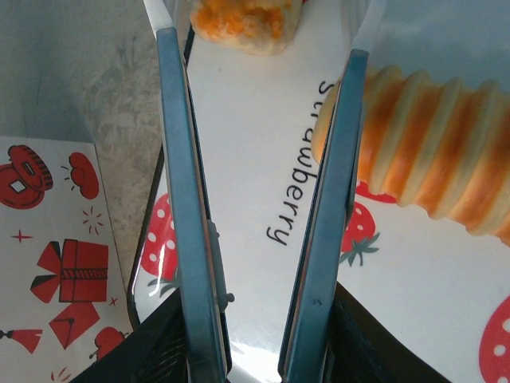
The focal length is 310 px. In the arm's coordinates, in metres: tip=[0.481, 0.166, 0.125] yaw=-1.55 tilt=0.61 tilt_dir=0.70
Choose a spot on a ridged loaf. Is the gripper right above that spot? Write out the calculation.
Ridged loaf: pixel (430, 159)
Going straight down, the gripper lands at: (259, 296)
Gap right in the image ~ 0.051 m
Gap up in the image ~ 0.044 m
Image right, in the arm's axes = (cos(yaw), sin(yaw)) = (cos(-1.55), sin(-1.55)) = (0.021, -1.000)
Image up, in the arm's axes = (-sin(yaw), cos(yaw)) = (1.000, 0.021)
Move = gap right * image right + gap up * image up = 0.051 * (0.021, -1.000) + 0.044 * (1.000, 0.021) = (0.045, -0.050) m
Goal = tip + move = (0.481, 0.166) + (0.045, -0.050) = (0.526, 0.116) m
Distance to move = sqrt(0.045**2 + (-0.050)**2) = 0.067 m
Lined up (within 0.02 m)? 0.067 >= 0.02, so no
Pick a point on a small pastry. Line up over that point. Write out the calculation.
Small pastry: pixel (243, 20)
Going straight down, the gripper lands at: (259, 296)
Gap right in the image ~ -0.039 m
Gap up in the image ~ 0.125 m
Image right, in the arm's axes = (cos(yaw), sin(yaw)) = (cos(-1.55), sin(-1.55)) = (0.021, -1.000)
Image up, in the arm's axes = (-sin(yaw), cos(yaw)) = (1.000, 0.021)
Move = gap right * image right + gap up * image up = -0.039 * (0.021, -1.000) + 0.125 * (1.000, 0.021) = (0.124, 0.042) m
Goal = tip + move = (0.481, 0.166) + (0.124, 0.042) = (0.605, 0.208) m
Distance to move = sqrt(0.124**2 + 0.042**2) = 0.131 m
Lined up already (within 0.02 m)? 0.131 >= 0.02, so no
